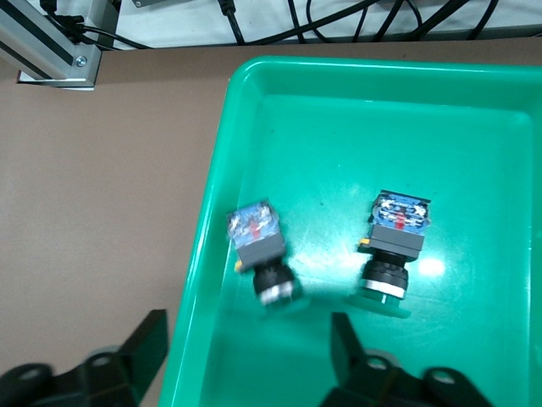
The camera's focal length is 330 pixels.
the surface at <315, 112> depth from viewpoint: 27.5cm.
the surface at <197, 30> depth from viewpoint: 31.9cm.
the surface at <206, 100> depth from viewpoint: 29.7cm.
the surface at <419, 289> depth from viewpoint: 23.1cm.
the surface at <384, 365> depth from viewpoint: 10.7cm.
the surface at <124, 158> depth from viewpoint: 29.8cm.
